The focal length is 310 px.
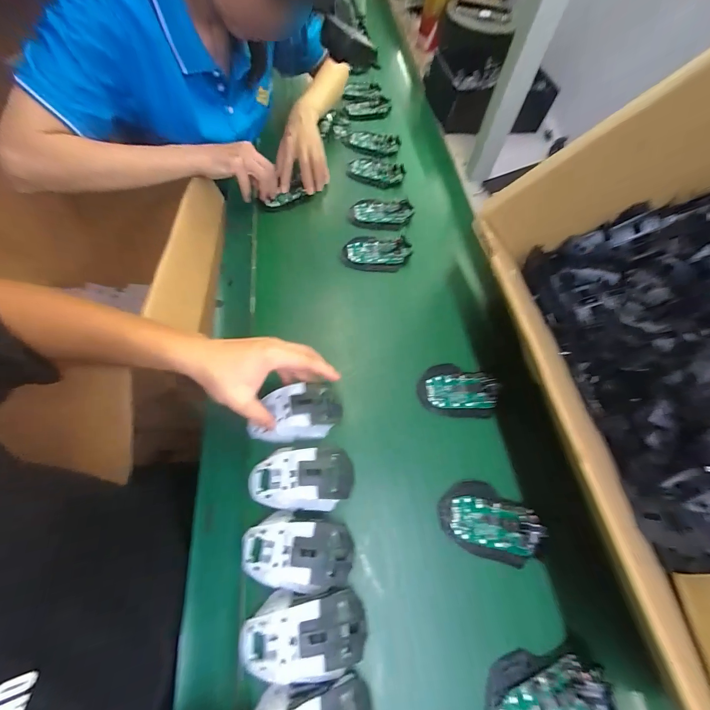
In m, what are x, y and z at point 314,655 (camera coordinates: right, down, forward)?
(-0.035, 0.260, 0.272)

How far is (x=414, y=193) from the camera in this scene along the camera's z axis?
794 mm

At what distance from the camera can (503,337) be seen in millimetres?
554

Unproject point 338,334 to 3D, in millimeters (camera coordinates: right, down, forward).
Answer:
(-31, -39, 589)

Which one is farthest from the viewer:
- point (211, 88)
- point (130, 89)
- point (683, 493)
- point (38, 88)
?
point (211, 88)

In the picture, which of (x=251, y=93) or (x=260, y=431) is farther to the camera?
(x=251, y=93)

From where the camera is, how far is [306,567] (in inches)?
11.90

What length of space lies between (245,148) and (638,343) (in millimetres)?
616

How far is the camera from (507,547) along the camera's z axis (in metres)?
0.34

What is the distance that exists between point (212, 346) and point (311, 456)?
0.16 meters

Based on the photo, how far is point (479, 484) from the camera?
369mm

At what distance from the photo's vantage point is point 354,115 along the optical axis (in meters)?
0.72

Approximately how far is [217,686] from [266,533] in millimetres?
137

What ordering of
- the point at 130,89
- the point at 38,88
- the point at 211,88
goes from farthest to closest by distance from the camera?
the point at 211,88, the point at 130,89, the point at 38,88

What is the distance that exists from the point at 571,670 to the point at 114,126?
826 mm

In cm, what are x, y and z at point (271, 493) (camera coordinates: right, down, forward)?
(-9.0, 15.1, 34.0)

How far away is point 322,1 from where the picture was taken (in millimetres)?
402

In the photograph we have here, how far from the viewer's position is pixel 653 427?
32.4cm

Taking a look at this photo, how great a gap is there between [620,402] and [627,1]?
2.177 feet

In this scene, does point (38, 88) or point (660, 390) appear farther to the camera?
point (38, 88)

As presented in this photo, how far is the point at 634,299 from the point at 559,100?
21.57 inches

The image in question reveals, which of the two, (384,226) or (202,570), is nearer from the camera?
(202,570)

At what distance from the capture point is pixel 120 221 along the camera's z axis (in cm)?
83.7
